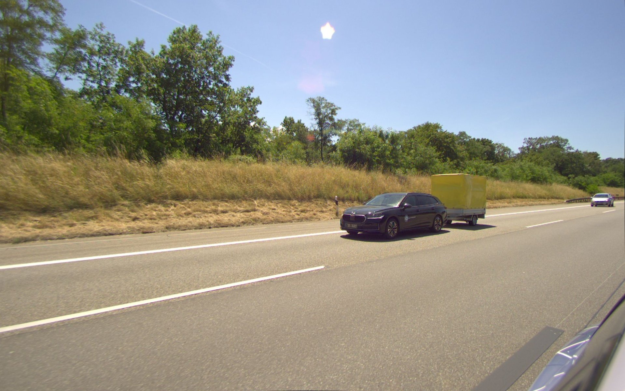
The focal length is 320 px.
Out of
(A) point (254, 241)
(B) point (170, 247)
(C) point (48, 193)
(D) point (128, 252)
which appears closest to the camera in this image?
(D) point (128, 252)

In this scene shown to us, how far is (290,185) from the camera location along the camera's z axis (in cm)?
1869

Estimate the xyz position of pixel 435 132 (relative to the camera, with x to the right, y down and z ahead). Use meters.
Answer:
(17.69, -7.90, 45.08)

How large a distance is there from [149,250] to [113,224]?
154 inches

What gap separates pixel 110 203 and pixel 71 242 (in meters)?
3.30

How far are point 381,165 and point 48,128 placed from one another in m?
23.2

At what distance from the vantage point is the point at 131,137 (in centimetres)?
1540

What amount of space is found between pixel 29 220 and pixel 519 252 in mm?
14322

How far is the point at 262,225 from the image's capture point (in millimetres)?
13664

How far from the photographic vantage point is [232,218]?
13713 mm

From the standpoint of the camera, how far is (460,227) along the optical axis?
12.9 metres

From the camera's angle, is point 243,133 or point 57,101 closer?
point 57,101

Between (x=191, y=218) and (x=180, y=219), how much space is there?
1.33ft

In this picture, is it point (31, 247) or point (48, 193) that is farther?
point (48, 193)

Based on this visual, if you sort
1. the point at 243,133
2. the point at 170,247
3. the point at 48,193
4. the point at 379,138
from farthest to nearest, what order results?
the point at 379,138 → the point at 243,133 → the point at 48,193 → the point at 170,247

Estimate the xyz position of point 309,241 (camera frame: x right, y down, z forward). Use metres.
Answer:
(0.03, 1.40, 9.42)

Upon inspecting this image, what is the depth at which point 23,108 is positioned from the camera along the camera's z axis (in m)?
13.8

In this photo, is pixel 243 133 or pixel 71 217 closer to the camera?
pixel 71 217

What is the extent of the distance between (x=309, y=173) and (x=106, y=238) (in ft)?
41.3

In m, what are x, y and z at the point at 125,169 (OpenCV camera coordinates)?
(-7.85, -0.92, 13.85)

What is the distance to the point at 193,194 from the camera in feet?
47.7

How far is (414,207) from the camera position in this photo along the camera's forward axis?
11.1 metres

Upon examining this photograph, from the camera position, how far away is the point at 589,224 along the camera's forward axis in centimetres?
1412
